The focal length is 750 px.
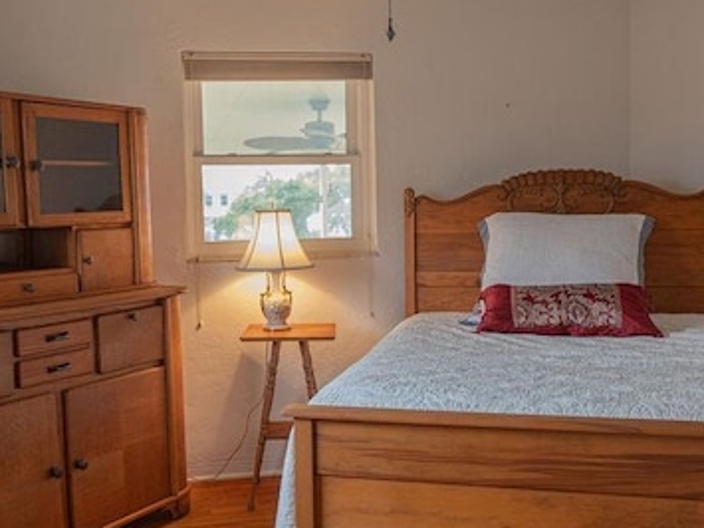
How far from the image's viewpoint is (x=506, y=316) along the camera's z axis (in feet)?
9.52

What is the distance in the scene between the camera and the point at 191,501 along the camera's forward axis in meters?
3.13

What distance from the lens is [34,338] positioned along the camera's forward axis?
93.3 inches

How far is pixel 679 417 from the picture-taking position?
180 centimetres

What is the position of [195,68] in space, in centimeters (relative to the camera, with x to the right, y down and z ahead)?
(-68, -85, 326)

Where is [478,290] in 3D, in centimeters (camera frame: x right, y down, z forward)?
(57, 12, 346)

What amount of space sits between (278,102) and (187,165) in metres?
0.52

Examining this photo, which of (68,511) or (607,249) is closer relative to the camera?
(68,511)

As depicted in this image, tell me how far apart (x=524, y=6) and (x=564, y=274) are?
1.35m

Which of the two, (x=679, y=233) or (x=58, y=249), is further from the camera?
(x=679, y=233)

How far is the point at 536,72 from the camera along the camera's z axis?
3623 mm

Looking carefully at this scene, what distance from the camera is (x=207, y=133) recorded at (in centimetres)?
339

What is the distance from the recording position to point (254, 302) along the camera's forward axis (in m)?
3.40

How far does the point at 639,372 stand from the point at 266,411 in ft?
5.04

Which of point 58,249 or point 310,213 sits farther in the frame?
point 310,213

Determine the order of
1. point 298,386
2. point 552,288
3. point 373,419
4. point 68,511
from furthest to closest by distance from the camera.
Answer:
point 298,386
point 552,288
point 68,511
point 373,419

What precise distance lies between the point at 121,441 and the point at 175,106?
1463 mm

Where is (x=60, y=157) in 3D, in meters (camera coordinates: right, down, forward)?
(-1.04, -0.38, 2.63)

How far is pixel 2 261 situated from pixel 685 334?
2.51 m

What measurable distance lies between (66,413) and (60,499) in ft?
0.94

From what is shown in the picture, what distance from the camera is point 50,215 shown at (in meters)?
2.57

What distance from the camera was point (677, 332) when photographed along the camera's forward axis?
2.85 metres

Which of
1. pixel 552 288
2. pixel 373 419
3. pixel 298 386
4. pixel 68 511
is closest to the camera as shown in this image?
pixel 373 419
